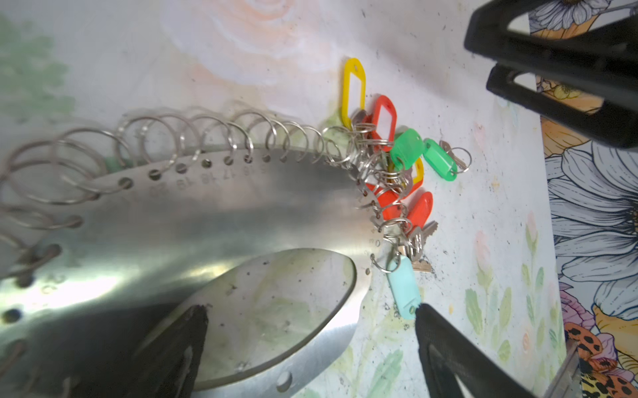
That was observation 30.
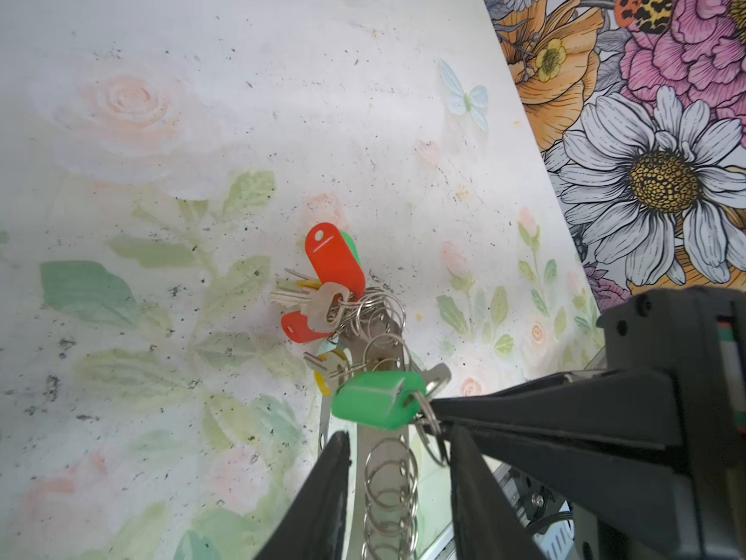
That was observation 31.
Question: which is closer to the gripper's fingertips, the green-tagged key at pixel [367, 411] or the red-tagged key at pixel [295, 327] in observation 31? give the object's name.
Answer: The green-tagged key

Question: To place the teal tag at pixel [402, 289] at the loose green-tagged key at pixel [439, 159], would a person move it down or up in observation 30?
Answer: Up

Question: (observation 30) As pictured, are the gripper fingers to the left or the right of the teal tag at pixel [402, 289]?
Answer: Left

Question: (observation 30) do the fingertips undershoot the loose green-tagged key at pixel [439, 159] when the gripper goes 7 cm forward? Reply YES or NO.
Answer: YES

